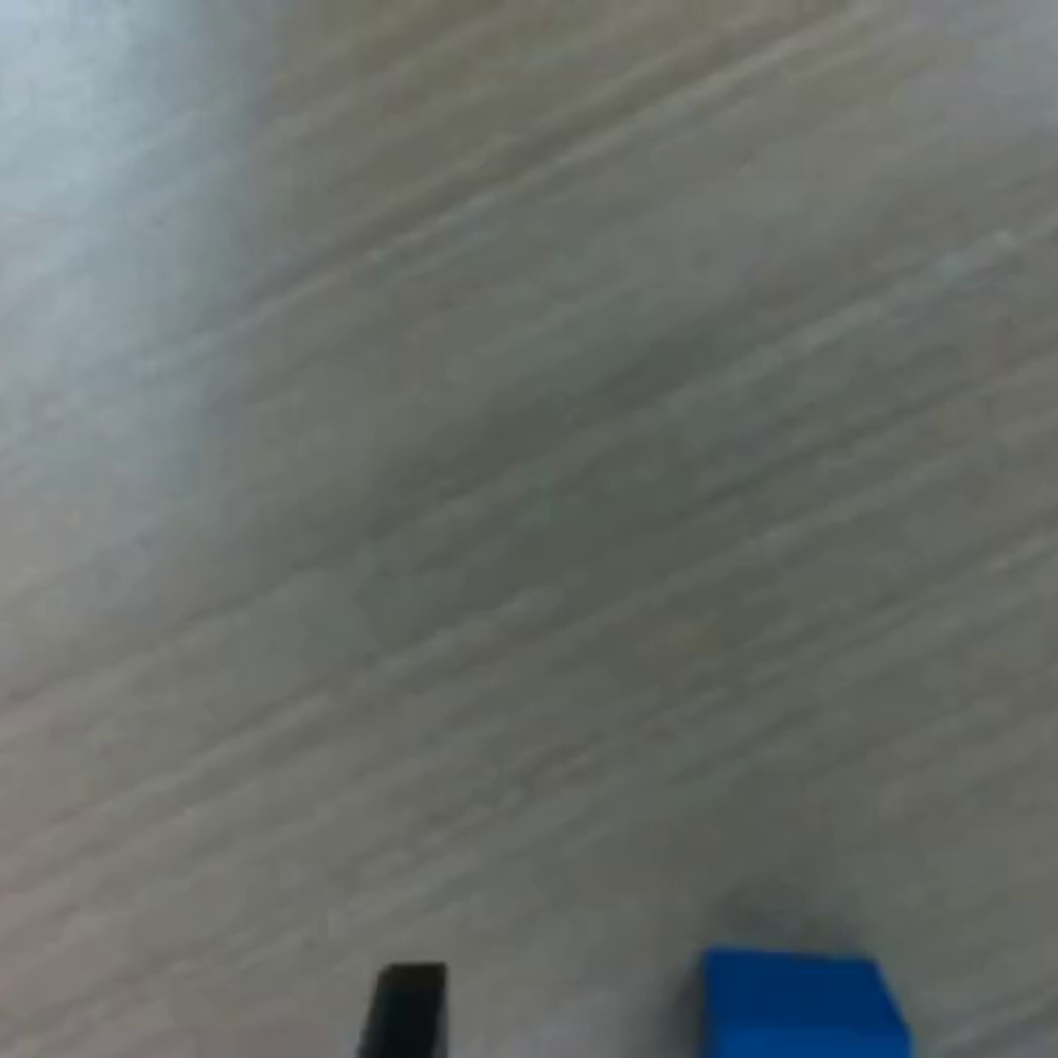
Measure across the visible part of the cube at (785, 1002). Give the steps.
True size ~ 2.5 cm
Edge pixels: (706, 1002), (893, 1002)
Size in the image = 893 - 706 = 187 px
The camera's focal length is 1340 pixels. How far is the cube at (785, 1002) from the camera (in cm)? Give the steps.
Depth = focal length * true size / size in the image = 1340 * 2.5 / 187 = 17.9 cm
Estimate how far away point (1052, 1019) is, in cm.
20.1
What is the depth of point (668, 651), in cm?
19.7
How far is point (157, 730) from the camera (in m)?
0.20
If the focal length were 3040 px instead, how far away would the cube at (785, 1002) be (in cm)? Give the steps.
Depth = focal length * true size / size in the image = 3040 * 2.5 / 187 = 40.6 cm
